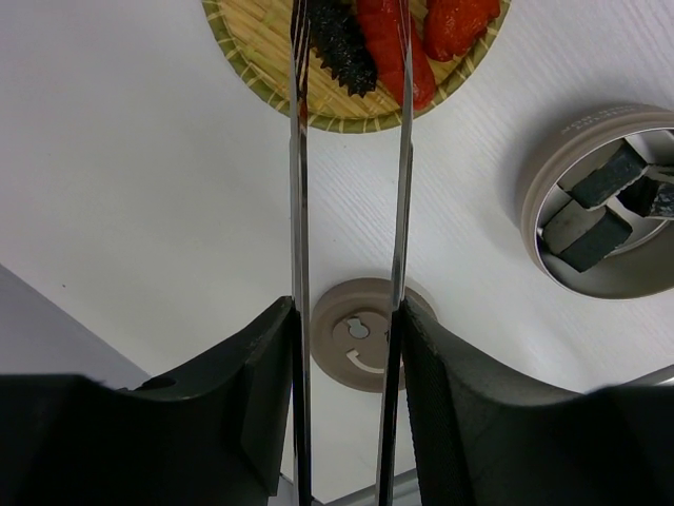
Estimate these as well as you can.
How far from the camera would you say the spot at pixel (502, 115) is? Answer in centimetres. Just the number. 26.5
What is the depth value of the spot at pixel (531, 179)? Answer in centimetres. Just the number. 25.1
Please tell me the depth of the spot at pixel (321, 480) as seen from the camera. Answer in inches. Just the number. 20.0
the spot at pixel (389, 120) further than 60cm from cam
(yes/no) no
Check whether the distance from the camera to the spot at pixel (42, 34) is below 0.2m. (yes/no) no
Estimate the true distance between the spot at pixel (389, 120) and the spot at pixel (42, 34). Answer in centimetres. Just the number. 25.2
